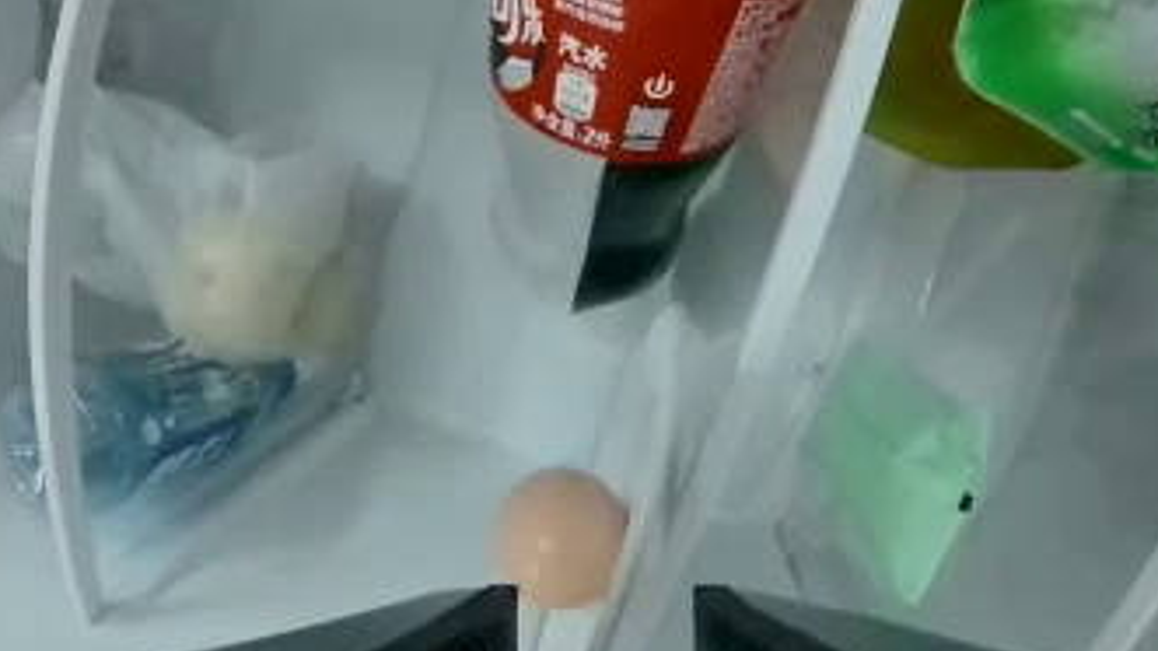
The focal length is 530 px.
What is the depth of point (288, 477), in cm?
29.3
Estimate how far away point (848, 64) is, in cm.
9.3
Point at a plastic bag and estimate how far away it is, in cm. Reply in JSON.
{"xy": [194, 229], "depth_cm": 22.6}
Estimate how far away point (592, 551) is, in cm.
14.0
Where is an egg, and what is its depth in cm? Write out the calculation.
Pixel: (561, 526)
Edge pixels: (561, 470), (561, 607)
Apparent span = 607 - 470 = 137 px
True span ~ 3.9 cm
Depth = focal length * true span / apparent span = 530 * 3.9 / 137 = 15.1 cm
